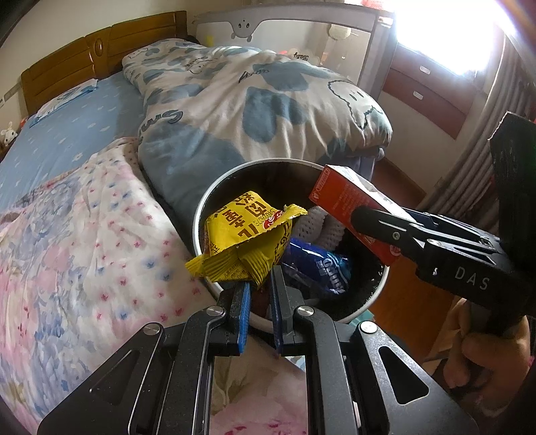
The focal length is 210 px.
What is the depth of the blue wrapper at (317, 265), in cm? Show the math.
Actual span ≈ 4.4 cm
Endpoints: (308, 289), (324, 249)
Apparent span = sqrt((324 - 308)^2 + (289 - 249)^2) = 43 px
Depth = focal length * actual span / apparent span = 210 * 4.4 / 43 = 21.5 cm
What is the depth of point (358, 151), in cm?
40.1
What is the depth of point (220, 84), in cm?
39.3
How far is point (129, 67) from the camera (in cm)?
98.1
